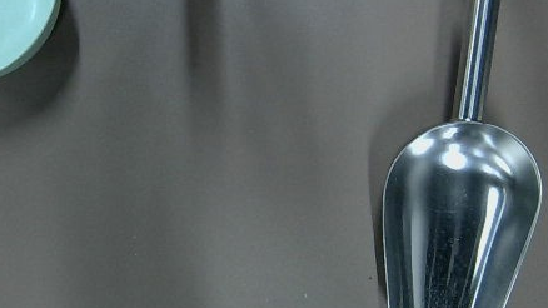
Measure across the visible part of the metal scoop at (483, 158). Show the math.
Actual size ≈ 7.7 cm
Opposite edges: (413, 141), (538, 172)
Apparent size = √((538 - 413)² + (172 - 141)²) = 129 px
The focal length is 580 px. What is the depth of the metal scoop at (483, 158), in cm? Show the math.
Depth = focal length × actual size / apparent size = 580 × 7.7 / 129 = 34.6 cm
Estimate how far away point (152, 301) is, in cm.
39.9
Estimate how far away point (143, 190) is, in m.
0.404
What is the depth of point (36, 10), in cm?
40.7
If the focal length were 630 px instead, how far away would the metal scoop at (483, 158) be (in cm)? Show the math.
Depth = focal length × actual size / apparent size = 630 × 7.7 / 129 = 37.6 cm
